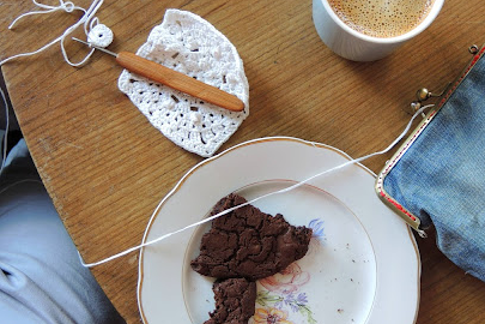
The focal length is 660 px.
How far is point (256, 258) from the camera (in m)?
0.448
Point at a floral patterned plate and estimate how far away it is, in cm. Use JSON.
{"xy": [293, 305], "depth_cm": 46.3}
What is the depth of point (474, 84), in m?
0.452
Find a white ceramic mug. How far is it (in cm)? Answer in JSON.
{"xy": [327, 13], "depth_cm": 41.2}
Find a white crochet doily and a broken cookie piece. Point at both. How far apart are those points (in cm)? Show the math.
White crochet doily: pixel (195, 63), depth ≈ 46.1 cm
Broken cookie piece: pixel (249, 243), depth ≈ 44.8 cm
Gap in the image plane ≈ 12.9 cm
Depth gap = 46.1 − 44.8 = 1.3 cm
Total distance = √(gap in the image plane² + depth gap²) = √(12.9² + 1.3²) = 13.0 cm
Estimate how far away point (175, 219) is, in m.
0.441
